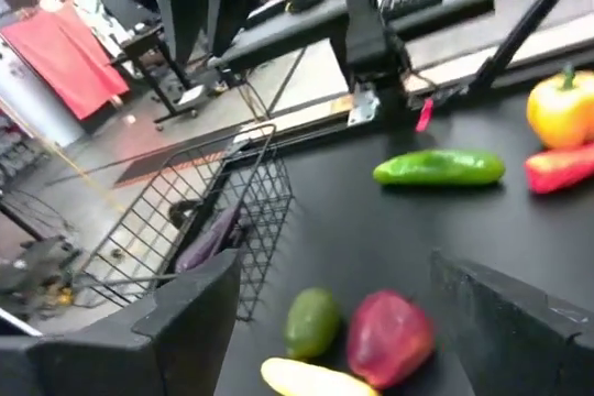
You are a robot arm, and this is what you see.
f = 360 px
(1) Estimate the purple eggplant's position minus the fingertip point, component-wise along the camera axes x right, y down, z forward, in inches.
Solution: -6.6, 2.3, 16.2
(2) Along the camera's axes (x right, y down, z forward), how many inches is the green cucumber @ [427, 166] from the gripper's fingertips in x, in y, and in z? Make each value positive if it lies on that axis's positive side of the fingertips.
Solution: 5.9, -2.5, 14.0
